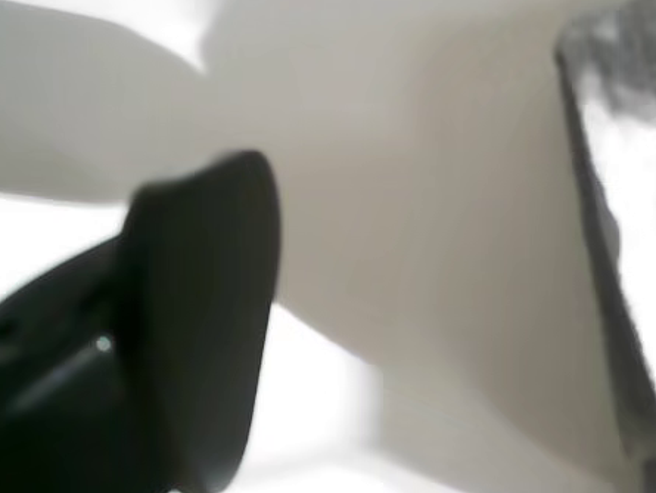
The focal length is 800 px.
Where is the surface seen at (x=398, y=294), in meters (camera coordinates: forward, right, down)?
(0.169, 0.016, 0.010)

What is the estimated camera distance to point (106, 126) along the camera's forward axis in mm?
199

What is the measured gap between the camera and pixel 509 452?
0.159m

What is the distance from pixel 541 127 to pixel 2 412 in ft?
0.382

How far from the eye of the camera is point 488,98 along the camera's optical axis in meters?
0.163

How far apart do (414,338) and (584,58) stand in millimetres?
68

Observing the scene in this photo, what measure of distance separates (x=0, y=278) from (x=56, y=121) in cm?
4.0

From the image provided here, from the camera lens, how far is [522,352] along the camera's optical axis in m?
0.158

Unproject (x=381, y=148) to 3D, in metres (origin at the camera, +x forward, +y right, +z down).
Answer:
(0.172, 0.012, -0.021)

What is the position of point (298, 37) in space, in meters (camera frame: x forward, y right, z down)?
(0.181, -0.005, -0.045)

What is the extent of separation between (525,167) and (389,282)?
37mm

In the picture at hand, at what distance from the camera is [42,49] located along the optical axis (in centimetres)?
20.7

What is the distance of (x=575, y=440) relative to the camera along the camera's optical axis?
153 millimetres

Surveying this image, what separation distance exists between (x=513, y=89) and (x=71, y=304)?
0.106m

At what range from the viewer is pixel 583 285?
0.154 metres

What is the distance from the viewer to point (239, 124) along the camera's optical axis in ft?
0.610

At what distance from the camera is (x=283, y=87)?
18.2 cm
